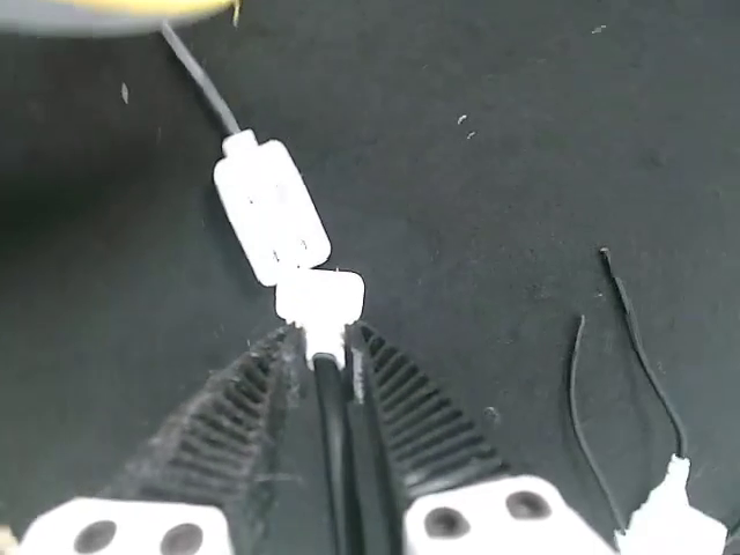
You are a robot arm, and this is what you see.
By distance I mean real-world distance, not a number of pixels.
The vector from the spot at pixel x=331, y=346 to the spot at pixel x=709, y=364 has a length of 276 millimeters.
In camera coordinates, the spot at pixel x=47, y=32 has a depth of 179 millimeters.
From the lens, the spot at pixel x=567, y=72 is about 248 millimeters away.
Between the spot at pixel x=384, y=407 and the spot at pixel x=402, y=316, the one lying at greater depth is the spot at pixel x=402, y=316.
The range from the camera to the spot at pixel x=709, y=364 is 305 millimeters.
